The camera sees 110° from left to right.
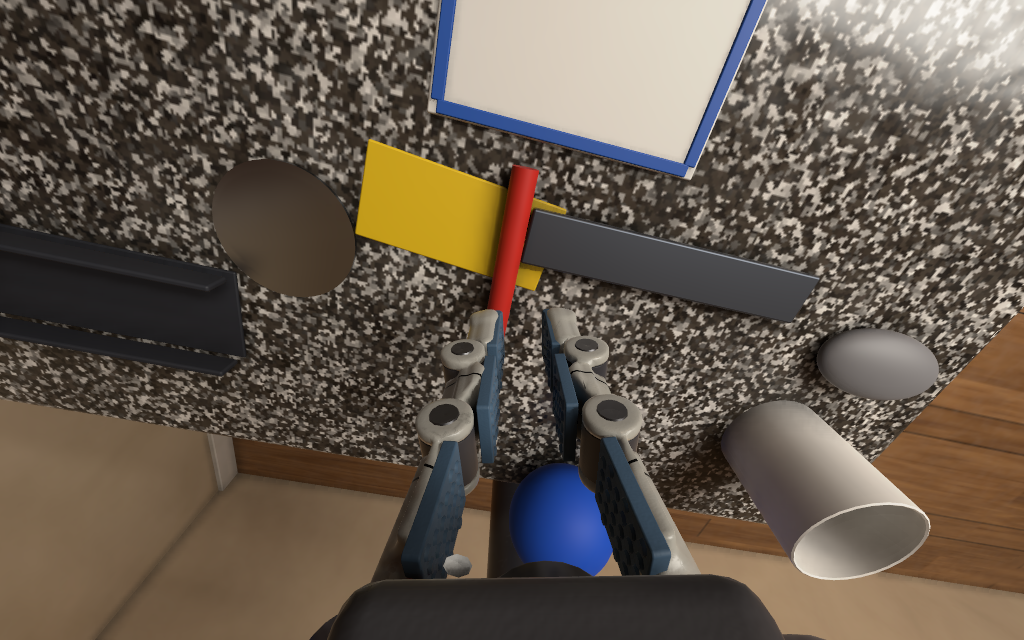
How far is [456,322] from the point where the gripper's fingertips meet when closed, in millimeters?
169

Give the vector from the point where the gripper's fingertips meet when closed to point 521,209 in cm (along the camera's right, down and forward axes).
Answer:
(0.2, -8.6, 9.9)

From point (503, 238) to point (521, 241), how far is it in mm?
13

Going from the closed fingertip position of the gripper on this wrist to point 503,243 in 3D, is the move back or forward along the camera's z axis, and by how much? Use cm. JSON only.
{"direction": "forward", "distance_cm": 11.2}

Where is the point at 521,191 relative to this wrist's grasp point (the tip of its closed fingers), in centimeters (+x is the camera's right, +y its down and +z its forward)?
(0.2, -9.6, 9.4)

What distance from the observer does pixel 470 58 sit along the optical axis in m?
0.216

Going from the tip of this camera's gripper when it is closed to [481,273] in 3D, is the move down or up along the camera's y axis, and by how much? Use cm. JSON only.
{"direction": "up", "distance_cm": 4.9}

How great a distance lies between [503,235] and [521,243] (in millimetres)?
14

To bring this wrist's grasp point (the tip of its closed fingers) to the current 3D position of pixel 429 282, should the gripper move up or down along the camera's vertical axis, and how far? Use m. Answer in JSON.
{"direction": "up", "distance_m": 0.043}

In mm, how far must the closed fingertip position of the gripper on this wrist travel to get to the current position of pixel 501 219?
148

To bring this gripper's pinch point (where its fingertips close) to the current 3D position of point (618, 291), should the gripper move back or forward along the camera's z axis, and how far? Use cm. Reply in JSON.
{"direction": "forward", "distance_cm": 14.8}

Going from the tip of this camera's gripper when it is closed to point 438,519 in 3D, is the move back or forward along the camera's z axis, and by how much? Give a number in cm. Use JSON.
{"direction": "back", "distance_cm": 6.6}

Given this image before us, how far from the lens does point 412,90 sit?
8.90 inches

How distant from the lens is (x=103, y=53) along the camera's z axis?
0.218m

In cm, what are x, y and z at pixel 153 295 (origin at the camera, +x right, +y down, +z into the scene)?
(-28.3, -1.9, 28.8)

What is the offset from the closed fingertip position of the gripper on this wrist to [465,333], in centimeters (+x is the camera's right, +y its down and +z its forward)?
(-4.4, -0.2, 16.6)

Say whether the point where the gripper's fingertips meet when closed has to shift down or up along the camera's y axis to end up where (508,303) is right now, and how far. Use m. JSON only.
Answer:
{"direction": "up", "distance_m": 0.026}

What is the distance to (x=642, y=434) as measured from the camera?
0.357 metres

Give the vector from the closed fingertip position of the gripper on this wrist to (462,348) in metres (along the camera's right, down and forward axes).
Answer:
(-0.021, -0.004, -0.017)

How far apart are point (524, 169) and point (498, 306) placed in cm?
9.6
